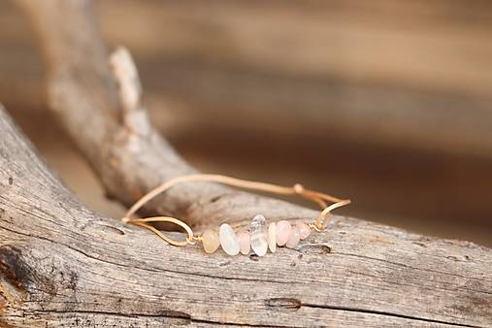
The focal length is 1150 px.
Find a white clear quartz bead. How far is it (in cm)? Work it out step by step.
Pixel: (258, 235)
Opposite edges: (257, 215), (260, 255)
Span in pixels = √((260 - 257)² + (255 - 215)²) = 40 px
Real span ≈ 1.1 cm
Distance from the camera = focal length · real span / span in pixels = 1150 · 1.1 / 40 = 31.6 cm
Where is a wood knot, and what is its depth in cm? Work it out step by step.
Pixel: (283, 304)
Opposite edges: (265, 303), (301, 305)
Span in pixels = √((301 - 265)² + (305 - 303)²) = 36 px
Real span ≈ 1.0 cm
Distance from the camera = focal length · real span / span in pixels = 1150 · 1.0 / 36 = 31.9 cm
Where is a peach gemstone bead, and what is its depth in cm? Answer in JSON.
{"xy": [272, 237], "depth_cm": 33.0}
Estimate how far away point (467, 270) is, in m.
0.33
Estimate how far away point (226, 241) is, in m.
0.33
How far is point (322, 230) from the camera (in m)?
0.34
